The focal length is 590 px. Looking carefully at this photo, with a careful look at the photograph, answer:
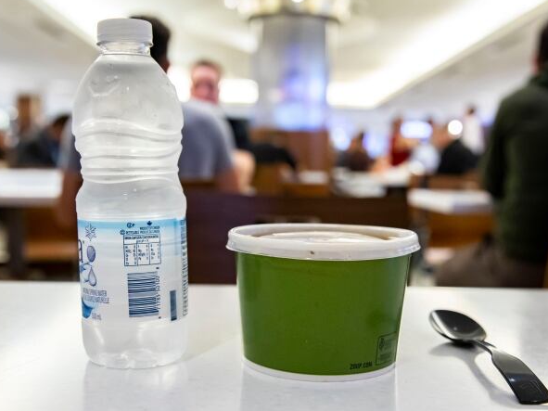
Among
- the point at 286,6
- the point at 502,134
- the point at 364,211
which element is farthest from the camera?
the point at 286,6

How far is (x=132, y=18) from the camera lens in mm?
597

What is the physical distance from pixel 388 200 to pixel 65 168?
4.48ft

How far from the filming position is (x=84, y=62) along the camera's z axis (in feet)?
35.6

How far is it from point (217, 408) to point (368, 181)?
536 cm

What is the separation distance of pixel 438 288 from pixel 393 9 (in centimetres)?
754

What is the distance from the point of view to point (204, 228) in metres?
1.35

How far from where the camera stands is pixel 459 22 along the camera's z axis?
338 inches

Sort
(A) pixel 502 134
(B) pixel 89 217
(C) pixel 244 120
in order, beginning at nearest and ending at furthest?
(B) pixel 89 217 → (A) pixel 502 134 → (C) pixel 244 120

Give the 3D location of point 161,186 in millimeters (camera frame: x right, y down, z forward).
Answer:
(-117, -20, 625)

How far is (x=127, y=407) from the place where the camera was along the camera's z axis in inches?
18.4

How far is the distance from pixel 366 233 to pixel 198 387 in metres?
0.26

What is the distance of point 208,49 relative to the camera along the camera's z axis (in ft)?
37.3

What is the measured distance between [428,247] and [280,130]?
447 cm

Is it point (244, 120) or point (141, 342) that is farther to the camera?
point (244, 120)

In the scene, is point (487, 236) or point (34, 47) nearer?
point (487, 236)

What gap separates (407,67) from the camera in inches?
498

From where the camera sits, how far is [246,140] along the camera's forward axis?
16.0 feet

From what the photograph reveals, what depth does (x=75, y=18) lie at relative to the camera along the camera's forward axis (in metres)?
8.20

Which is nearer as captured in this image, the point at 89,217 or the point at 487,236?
the point at 89,217

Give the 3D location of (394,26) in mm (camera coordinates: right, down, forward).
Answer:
(1809, -2683, 8906)

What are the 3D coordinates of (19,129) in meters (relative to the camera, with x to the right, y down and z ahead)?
(-5.07, -1.52, 12.04)

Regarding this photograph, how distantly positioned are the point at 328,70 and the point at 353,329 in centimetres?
822
